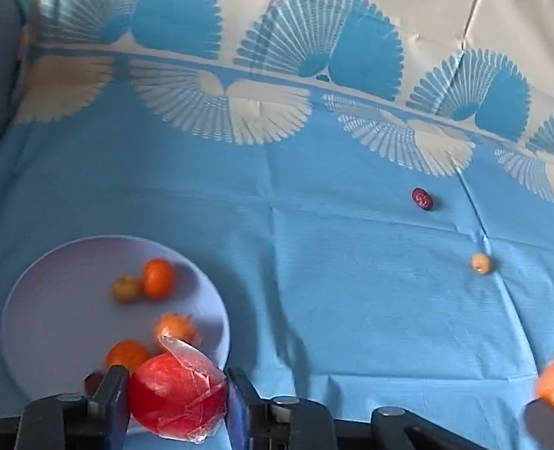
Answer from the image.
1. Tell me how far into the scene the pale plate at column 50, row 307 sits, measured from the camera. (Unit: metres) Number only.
0.39
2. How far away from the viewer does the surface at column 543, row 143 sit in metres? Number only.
0.87
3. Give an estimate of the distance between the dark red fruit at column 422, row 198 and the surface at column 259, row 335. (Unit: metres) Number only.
0.33
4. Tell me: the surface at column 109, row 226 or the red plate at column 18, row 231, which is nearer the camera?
Red plate not found.
